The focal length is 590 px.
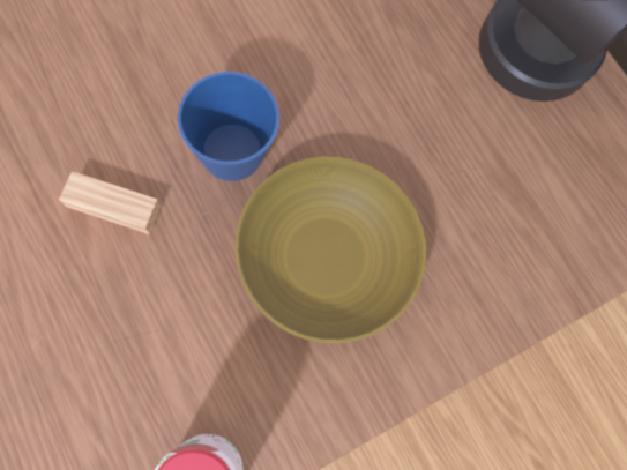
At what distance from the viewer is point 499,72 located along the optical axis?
62.8 cm

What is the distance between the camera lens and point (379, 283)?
565mm

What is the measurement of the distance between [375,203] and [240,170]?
0.446ft

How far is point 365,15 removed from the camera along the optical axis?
0.65 meters

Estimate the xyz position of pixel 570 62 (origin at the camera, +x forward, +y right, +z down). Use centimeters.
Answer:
(62.0, 26.5, -17.7)

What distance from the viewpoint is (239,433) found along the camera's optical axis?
528 millimetres

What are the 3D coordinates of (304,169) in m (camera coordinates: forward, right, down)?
(0.561, -0.009, -0.063)

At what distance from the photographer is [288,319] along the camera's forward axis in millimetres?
531

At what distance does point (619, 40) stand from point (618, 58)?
0.03m

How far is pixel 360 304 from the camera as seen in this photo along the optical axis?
0.56m

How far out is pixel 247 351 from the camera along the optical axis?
0.55 m

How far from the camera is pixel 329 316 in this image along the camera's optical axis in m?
0.55

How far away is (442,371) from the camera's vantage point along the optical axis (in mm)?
560

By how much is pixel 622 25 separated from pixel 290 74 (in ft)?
1.01

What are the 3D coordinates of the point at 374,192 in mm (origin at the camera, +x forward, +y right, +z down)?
(573, 59, -41)

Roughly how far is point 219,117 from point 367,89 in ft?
0.53
